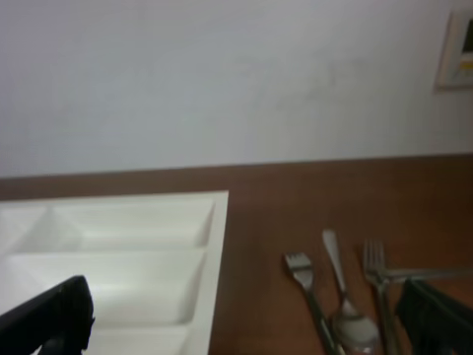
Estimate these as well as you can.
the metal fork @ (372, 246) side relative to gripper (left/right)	right
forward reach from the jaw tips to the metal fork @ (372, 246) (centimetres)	27.5
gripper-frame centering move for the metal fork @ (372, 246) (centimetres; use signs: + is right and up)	16.8, -18.8
